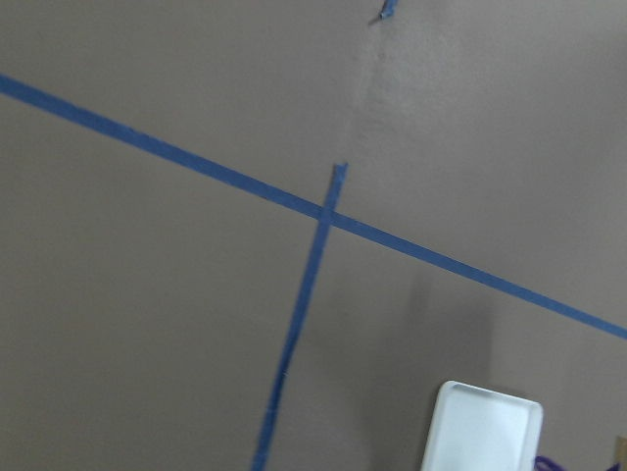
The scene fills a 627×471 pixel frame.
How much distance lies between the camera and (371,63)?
1.118ft

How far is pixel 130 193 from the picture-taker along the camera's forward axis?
0.27m

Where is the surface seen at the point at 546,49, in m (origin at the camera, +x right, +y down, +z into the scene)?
(0.213, -0.173, 0.416)

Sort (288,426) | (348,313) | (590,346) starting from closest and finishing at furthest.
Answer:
(288,426), (348,313), (590,346)

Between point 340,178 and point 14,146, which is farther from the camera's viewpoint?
point 340,178

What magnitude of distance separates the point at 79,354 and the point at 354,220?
0.640 ft

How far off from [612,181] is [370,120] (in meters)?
0.28

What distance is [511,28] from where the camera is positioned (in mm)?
399

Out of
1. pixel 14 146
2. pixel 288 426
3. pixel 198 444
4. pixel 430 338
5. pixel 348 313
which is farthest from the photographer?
pixel 430 338

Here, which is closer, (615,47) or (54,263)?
(54,263)

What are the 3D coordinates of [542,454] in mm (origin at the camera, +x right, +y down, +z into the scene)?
(202, 191, 401)

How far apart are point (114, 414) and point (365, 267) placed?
0.618 feet

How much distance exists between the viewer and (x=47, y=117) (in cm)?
25.5

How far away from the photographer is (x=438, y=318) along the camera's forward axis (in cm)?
36.0

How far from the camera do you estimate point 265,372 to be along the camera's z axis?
0.993 ft

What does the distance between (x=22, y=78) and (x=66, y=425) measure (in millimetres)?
195

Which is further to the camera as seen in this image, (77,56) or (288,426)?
(288,426)

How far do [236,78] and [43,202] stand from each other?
0.455 ft

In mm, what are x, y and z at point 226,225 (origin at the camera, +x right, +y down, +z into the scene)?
(-56, -8, 295)

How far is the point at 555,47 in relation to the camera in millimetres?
421

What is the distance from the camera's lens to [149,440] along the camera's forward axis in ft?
0.90

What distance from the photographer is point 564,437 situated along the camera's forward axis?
0.41 m

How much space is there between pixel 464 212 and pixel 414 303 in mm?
88
